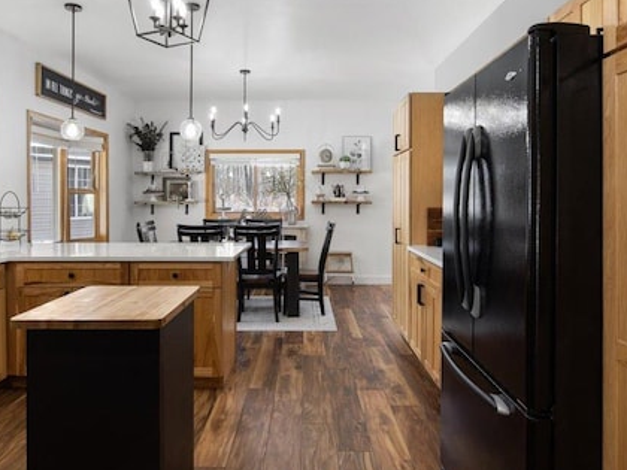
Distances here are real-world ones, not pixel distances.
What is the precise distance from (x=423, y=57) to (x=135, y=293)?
419 centimetres

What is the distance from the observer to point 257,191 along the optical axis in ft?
24.8

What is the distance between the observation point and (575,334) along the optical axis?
1471mm

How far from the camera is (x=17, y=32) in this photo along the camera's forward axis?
13.7ft

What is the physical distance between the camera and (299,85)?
6529mm

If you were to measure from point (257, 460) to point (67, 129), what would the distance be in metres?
3.02

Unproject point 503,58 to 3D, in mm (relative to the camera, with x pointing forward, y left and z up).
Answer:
(1641, -634, 589)

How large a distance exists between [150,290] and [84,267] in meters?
1.41

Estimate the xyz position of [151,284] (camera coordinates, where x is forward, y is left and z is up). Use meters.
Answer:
(3.33, 1.10, -0.33)

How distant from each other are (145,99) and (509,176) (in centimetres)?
680

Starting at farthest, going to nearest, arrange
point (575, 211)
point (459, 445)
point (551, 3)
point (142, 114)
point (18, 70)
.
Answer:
point (142, 114) > point (18, 70) > point (551, 3) > point (459, 445) > point (575, 211)

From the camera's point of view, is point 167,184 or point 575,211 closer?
point 575,211

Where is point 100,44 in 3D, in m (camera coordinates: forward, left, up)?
(4.67, 2.07, 1.86)

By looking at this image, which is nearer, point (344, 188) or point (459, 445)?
point (459, 445)

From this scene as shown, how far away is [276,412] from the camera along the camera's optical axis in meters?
3.04

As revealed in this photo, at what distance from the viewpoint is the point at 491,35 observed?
392cm

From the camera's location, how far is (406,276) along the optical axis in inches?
162

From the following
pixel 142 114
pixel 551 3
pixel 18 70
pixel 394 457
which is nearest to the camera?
pixel 394 457

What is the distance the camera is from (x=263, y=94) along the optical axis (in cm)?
708

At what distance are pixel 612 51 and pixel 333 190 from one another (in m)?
6.11

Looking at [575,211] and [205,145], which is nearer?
[575,211]

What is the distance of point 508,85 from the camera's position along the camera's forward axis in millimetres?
1589

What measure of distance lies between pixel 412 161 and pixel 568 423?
2.78m
